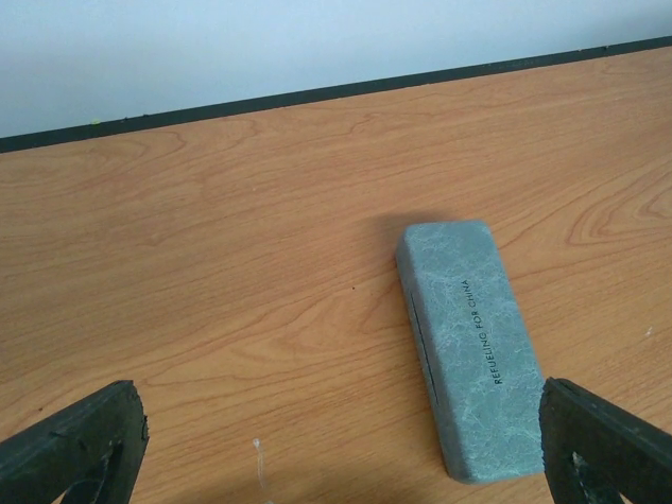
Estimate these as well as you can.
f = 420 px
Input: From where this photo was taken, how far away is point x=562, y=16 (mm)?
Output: Estimated at 461 mm.
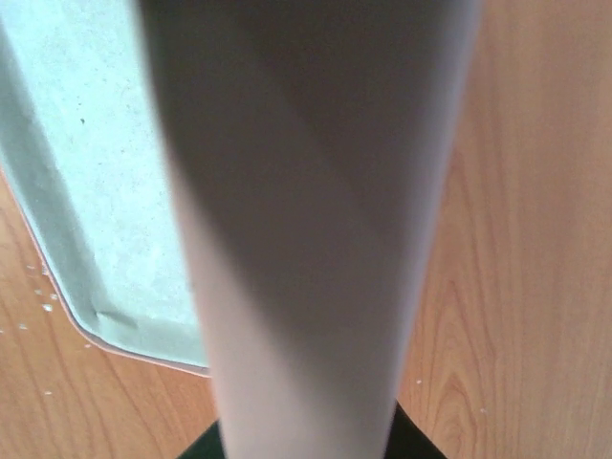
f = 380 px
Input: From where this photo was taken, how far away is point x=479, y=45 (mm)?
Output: Estimated at 168 mm.
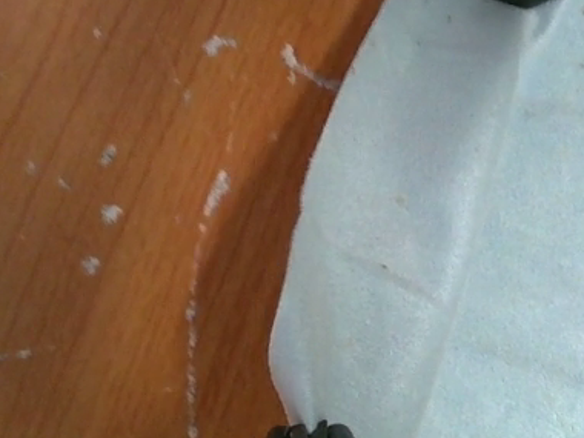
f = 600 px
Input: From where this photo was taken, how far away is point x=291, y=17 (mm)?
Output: Estimated at 140 mm.
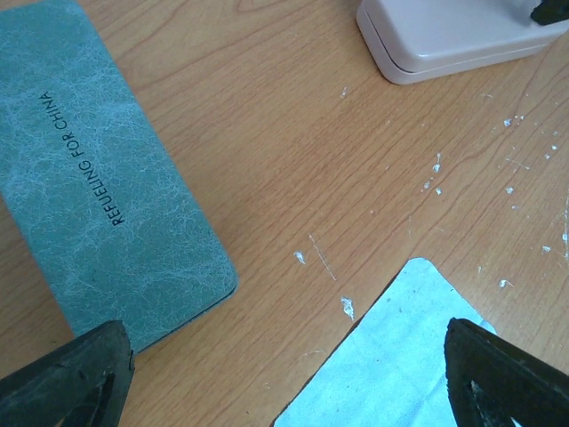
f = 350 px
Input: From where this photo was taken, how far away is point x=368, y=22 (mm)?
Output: Estimated at 238 mm.
